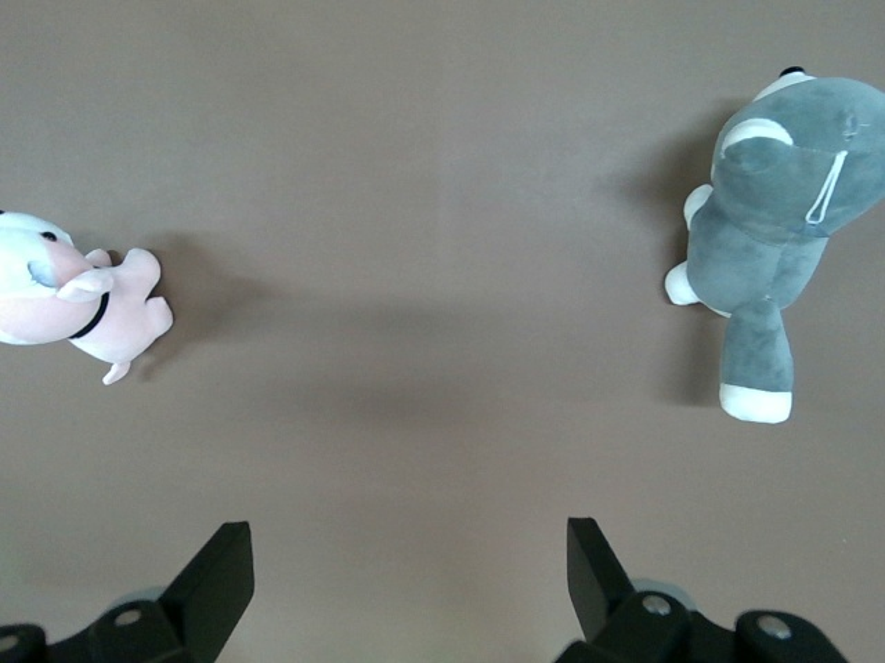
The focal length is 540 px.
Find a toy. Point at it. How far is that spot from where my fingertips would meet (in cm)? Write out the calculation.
Where the fingertips would meet: at (410, 528), depth ≈ 16.4 cm
Toy: at (799, 152), depth ≈ 34.5 cm
Ahead = object depth - fingertip depth = 34.5 - 16.4 = 18.1 cm
Right of the fingertips ≈ 24.1 cm
Down from the fingertips ≈ -17.8 cm
Distance = √(ahead² + right² + down²) = √(18.1² + 24.1² + (-17.8)²) = 35.0 cm
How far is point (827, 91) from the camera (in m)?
0.344
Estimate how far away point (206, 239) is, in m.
0.569
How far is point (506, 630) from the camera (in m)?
0.615
